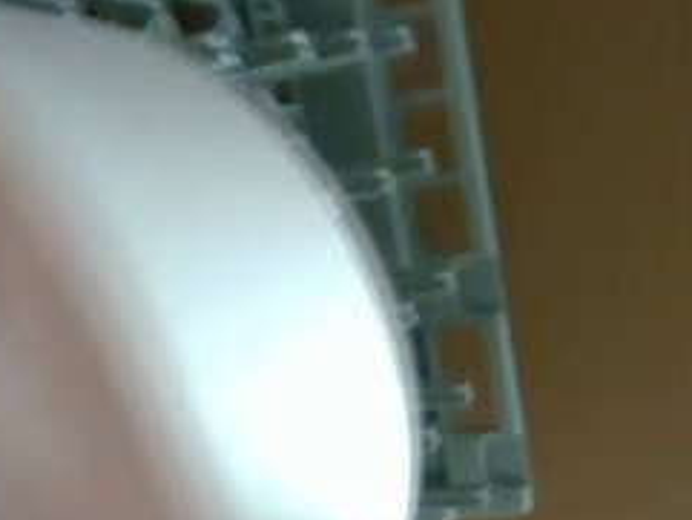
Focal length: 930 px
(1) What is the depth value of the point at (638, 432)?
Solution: Close to 553mm.
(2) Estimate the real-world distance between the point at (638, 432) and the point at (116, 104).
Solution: It comes to 511mm.
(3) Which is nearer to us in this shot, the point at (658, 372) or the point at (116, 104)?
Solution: The point at (116, 104) is nearer.
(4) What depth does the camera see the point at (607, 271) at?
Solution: It's 543mm away.
